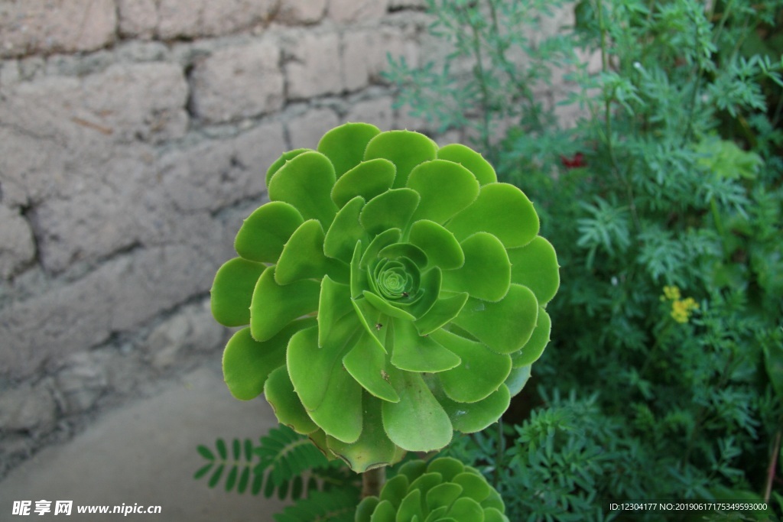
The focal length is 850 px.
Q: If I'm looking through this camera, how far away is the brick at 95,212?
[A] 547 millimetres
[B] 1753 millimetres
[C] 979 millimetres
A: C
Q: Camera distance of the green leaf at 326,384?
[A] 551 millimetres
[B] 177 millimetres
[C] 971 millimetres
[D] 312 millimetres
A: A
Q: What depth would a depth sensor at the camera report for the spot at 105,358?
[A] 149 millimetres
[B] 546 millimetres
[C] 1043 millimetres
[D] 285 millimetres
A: C
